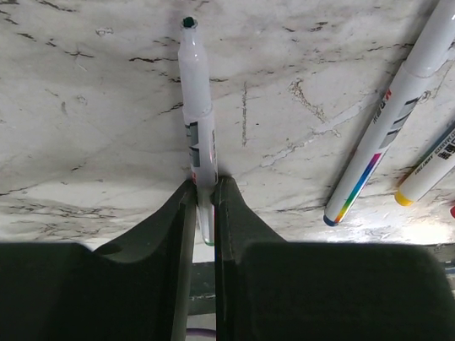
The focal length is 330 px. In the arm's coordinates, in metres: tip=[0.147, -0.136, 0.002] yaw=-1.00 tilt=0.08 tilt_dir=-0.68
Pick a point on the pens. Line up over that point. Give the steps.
Pens: pixel (405, 97)
Spot straight below the gripper: (205, 183)
Gap right in the picture ~ 0.065 m
Gap up in the picture ~ 0.055 m
Picture right, in the arm's axes = (cos(yaw), sin(yaw)) = (cos(-1.00), sin(-1.00)) = (0.540, -0.841)
Picture up, in the arm's axes = (-sin(yaw), cos(yaw)) = (0.841, 0.540)
Move = gap right * picture right + gap up * picture up = 0.065 * (0.540, -0.841) + 0.055 * (0.841, 0.540) = (0.081, -0.025) m
New position = tip + move = (0.147, -0.136) + (0.081, -0.025) = (0.228, -0.161) m
Distance to move = sqrt(0.081**2 + (-0.025)**2) = 0.085 m
Lined up to begin with (within 0.02 m)? 0.085 >= 0.02, so no
